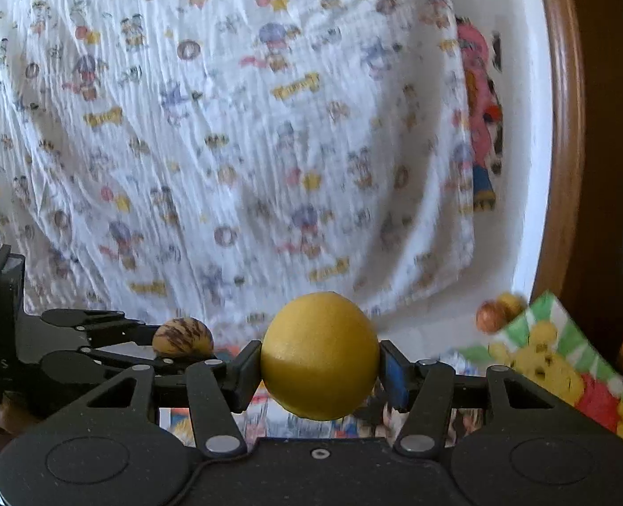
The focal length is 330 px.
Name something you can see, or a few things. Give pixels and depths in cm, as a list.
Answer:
- plain yellow fruit [319, 355]: 11.3 cm

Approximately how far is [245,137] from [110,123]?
0.23 meters

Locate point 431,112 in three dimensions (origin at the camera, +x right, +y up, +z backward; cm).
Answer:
(19.8, 23.6, -49.2)

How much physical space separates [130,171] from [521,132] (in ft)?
2.35

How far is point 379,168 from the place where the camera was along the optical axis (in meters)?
0.49

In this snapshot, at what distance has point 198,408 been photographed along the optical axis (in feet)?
0.22

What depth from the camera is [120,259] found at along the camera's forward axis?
1.633 feet

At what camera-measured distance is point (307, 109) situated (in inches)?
17.88

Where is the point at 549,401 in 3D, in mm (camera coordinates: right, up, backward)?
(58, -36, -60)

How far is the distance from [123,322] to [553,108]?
2.402ft

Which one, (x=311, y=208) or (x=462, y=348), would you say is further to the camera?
(x=462, y=348)

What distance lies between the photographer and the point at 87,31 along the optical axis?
0.35 metres

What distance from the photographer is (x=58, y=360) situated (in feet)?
0.55

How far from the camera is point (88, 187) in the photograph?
1.468 ft

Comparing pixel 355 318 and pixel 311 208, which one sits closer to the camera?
pixel 355 318

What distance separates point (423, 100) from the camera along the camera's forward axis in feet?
1.59

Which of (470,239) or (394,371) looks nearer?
(394,371)

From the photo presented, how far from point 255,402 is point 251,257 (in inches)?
9.15
